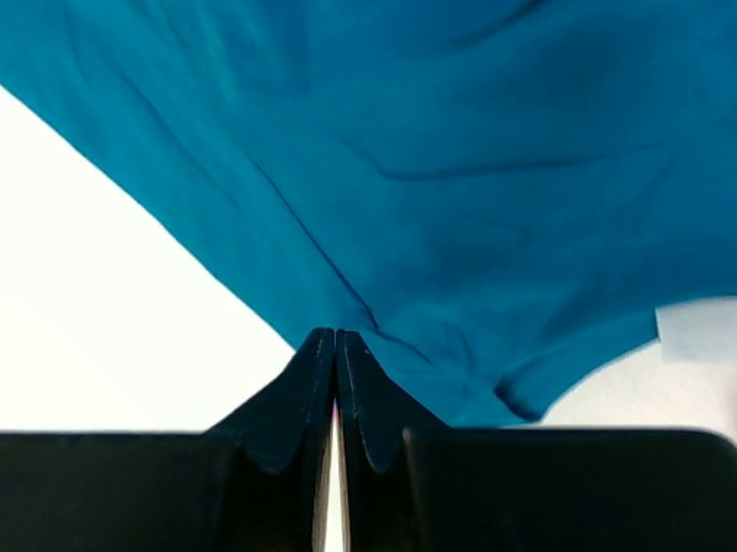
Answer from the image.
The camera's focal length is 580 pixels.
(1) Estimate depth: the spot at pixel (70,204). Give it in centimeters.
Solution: Around 19.5 centimeters.
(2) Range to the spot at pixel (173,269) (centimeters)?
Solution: Around 21.4 centimeters.
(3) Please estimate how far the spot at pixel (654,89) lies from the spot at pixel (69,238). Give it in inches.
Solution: Around 7.9 inches.
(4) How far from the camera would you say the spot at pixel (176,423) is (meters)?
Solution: Around 0.285 meters.
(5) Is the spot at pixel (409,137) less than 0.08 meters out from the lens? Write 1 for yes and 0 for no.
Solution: 0
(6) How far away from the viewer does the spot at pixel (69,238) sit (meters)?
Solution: Around 0.206 meters.
